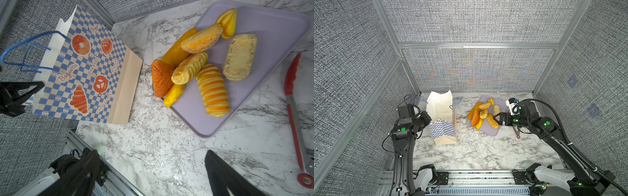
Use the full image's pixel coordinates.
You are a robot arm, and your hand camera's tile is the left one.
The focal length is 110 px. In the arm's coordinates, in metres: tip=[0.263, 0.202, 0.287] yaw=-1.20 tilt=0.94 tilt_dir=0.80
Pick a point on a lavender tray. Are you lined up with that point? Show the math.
Lavender tray: pixel (272, 25)
Where the gripper would land if lowered vertically: (198, 143)
Gap right in the image ≈ 0.231 m
Gap up in the image ≈ 0.280 m
Image right, in the arm's axes = (cos(yaw), sin(yaw)) = (cos(-1.20), sin(-1.20)) = (0.362, -0.932)
Image up, in the arm's axes = (-sin(yaw), cos(yaw)) = (0.932, 0.362)
Move = gap right × image right + gap up × image up = 0.231 × (0.362, -0.932) + 0.280 × (0.932, 0.362) = (0.345, -0.114) m
Goal = tip + move = (0.263, 0.202) + (0.345, -0.114) = (0.608, 0.088) m
Length of the move = √(0.345² + (-0.114)²) = 0.363 m
Lined up (within 0.02 m)? 0.363 ≥ 0.02, so no
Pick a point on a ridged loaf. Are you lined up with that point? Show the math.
Ridged loaf: pixel (213, 91)
Where the gripper would land if lowered vertically: (198, 143)
Gap right in the image ≈ 0.061 m
Gap up in the image ≈ 0.122 m
Image right, in the arm's axes = (cos(yaw), sin(yaw)) = (cos(-1.20), sin(-1.20)) = (0.362, -0.932)
Image up, in the arm's axes = (-sin(yaw), cos(yaw)) = (0.932, 0.362)
Move = gap right × image right + gap up × image up = 0.061 × (0.362, -0.932) + 0.122 × (0.932, 0.362) = (0.136, -0.013) m
Goal = tip + move = (0.263, 0.202) + (0.136, -0.013) = (0.399, 0.189) m
Length of the move = √(0.136² + (-0.013)²) = 0.137 m
Lined up (within 0.02 m)? 0.137 ≥ 0.02, so no
